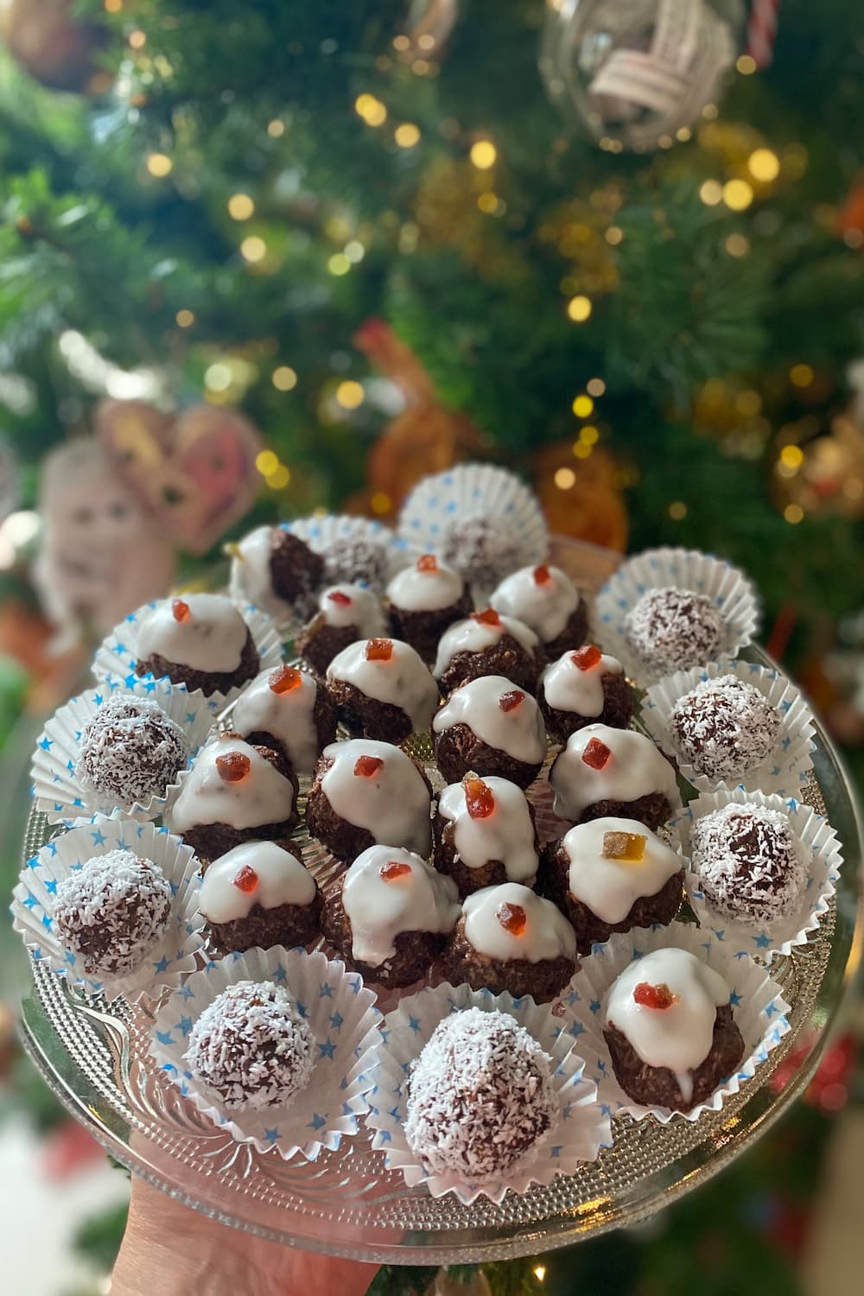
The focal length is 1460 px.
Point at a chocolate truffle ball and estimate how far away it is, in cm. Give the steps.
Pixel: (113, 911)
Endpoints: (85, 971), (137, 855)
Apparent size = sqrt((137 - 85)**2 + (971 - 855)**2) = 127 px
Real size ~ 3.0 cm
Depth = focal length * real size / apparent size = 1460 * 3.0 / 127 = 34.5 cm
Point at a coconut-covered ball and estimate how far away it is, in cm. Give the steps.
Pixel: (478, 1095)
Endpoints: (454, 1172), (504, 1013)
Apparent size = sqrt((504 - 454)**2 + (1172 - 1013)**2) = 167 px
Real size ~ 3.5 cm
Depth = focal length * real size / apparent size = 1460 * 3.5 / 167 = 30.6 cm
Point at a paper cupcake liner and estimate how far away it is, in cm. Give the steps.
Pixel: (568, 1090)
Endpoints: (376, 1054), (609, 1137)
Apparent size = sqrt((609 - 376)**2 + (1137 - 1054)**2) = 247 px
Real size ~ 5.5 cm
Depth = focal length * real size / apparent size = 1460 * 5.5 / 247 = 32.5 cm
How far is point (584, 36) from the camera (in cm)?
40.9
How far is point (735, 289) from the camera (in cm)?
44.3
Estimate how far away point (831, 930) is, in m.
0.368
